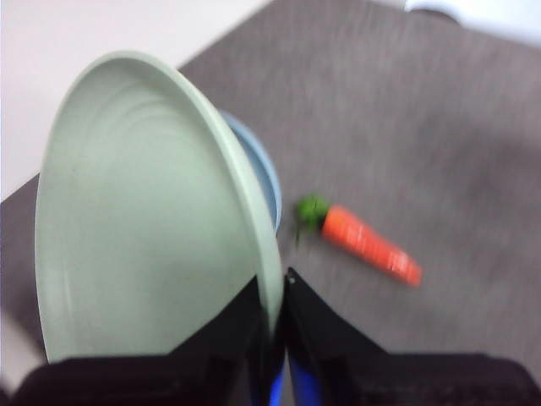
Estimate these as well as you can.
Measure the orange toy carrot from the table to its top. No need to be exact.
~3 cm.

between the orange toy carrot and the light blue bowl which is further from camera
The orange toy carrot.

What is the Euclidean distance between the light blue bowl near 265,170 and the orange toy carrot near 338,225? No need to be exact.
~14 cm.

